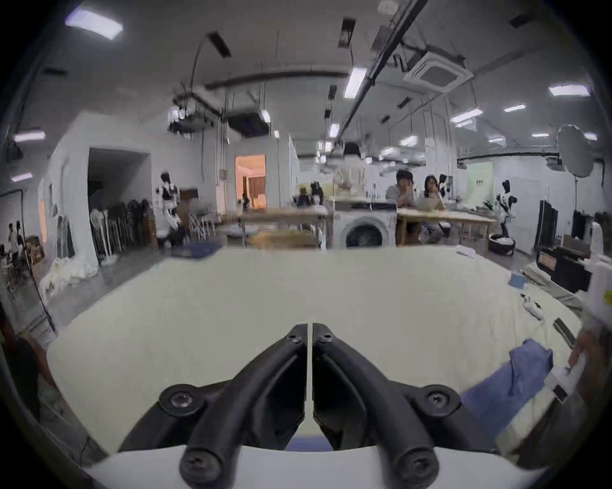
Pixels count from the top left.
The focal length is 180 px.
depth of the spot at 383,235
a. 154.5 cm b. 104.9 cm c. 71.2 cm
a
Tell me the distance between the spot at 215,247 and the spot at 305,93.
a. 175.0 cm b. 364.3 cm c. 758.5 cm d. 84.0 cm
c
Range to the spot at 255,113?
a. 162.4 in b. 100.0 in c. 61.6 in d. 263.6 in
a
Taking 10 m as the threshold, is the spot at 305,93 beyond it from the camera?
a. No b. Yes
a
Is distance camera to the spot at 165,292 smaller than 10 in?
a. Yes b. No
b
